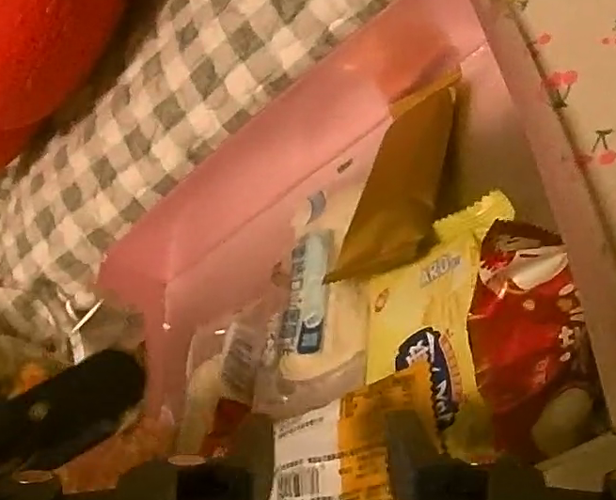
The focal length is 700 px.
please estimate depth for the gold wrapper located at [407, 177]
[mm] Return JSON.

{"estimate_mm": 255}

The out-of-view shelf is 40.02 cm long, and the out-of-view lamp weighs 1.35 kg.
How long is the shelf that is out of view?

The shelf is 40.02 cm long.

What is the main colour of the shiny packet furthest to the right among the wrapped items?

It is mainly red.

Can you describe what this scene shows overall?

Several wrapped packets in different colours are gathered in an open container. Checked fabric lies behind it, and a surface with a cherry print is visible at the upper right. Dark parts of the gripper show along the bottom edge.

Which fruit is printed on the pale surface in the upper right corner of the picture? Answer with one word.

Cherries

